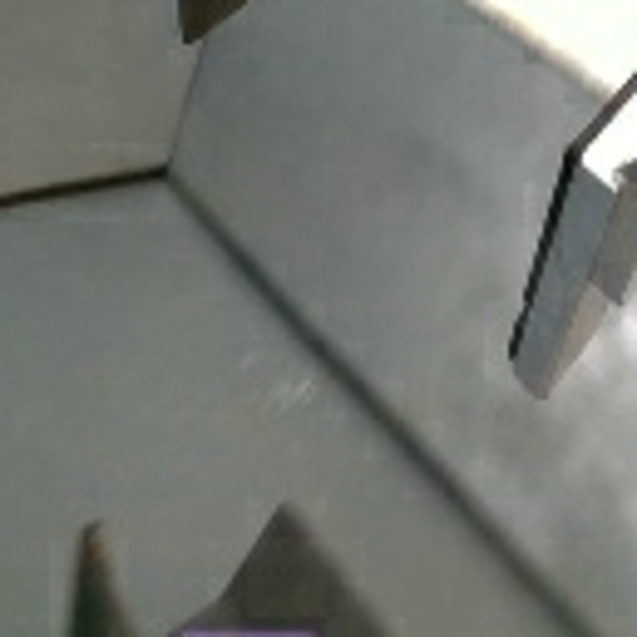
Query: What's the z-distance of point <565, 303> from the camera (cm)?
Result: ~11.8 centimetres
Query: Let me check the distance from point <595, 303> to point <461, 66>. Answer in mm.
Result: ~407 millimetres
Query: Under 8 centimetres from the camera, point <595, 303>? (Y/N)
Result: N
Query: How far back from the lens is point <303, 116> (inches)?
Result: ~20.7 inches
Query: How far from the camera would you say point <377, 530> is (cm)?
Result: ~38.9 centimetres
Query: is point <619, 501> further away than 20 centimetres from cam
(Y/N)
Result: Y
